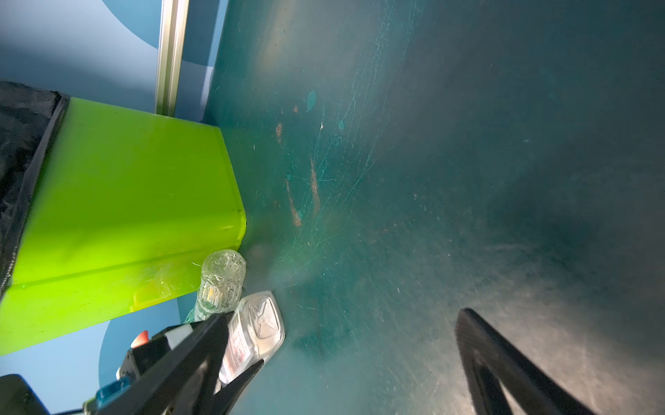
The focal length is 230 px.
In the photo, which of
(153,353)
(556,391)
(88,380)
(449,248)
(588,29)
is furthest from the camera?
(88,380)

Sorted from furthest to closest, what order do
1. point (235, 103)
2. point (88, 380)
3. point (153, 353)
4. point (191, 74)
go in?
1. point (88, 380)
2. point (191, 74)
3. point (235, 103)
4. point (153, 353)

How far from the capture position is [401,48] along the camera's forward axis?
0.162 m

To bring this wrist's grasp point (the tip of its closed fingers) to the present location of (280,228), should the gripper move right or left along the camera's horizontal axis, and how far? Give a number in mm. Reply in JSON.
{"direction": "left", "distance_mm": 66}

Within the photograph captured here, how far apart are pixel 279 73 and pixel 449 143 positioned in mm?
225

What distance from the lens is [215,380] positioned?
9.2cm

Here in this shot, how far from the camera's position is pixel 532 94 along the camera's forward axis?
0.111 m

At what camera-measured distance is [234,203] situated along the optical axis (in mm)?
362

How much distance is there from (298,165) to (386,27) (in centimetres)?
14.5

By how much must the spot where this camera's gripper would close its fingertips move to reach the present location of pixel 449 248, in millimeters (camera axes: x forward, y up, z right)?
(47, 18, 72)

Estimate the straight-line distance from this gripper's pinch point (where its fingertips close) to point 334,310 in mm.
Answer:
136

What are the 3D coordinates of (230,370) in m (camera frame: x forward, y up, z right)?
(0.259, -0.189, -0.117)

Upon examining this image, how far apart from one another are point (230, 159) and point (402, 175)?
33.5 centimetres

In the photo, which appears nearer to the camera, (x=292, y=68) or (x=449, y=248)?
(x=449, y=248)

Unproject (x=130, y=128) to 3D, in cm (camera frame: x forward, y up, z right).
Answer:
(33.3, 8.4, -29.4)

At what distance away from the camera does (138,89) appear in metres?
0.432

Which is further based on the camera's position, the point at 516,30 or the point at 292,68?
the point at 292,68

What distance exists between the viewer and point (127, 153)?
0.309m

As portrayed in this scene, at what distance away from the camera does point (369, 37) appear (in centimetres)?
18.2

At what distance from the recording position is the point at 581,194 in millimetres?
100

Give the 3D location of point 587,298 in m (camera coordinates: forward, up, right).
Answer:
(0.100, -0.044, 0.109)

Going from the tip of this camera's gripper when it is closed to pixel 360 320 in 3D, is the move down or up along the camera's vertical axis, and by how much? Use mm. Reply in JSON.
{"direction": "down", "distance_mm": 52}

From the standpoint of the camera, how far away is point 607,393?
96 millimetres

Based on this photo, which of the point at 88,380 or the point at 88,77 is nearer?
the point at 88,77

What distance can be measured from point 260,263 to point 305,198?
0.142 m

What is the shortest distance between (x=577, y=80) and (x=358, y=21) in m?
0.151

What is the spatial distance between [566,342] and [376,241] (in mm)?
108
